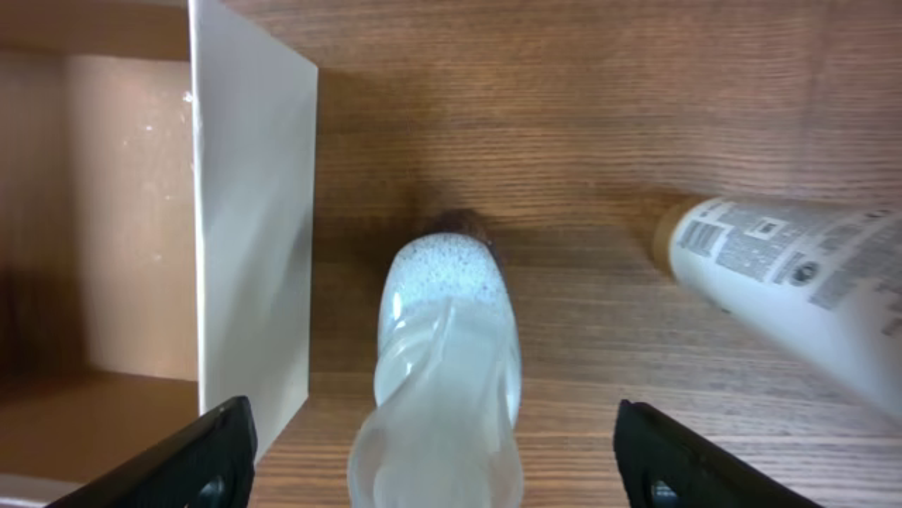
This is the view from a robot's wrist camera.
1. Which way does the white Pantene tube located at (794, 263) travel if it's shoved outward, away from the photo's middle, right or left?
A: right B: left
A
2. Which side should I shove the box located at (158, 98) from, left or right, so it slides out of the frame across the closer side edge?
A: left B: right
B
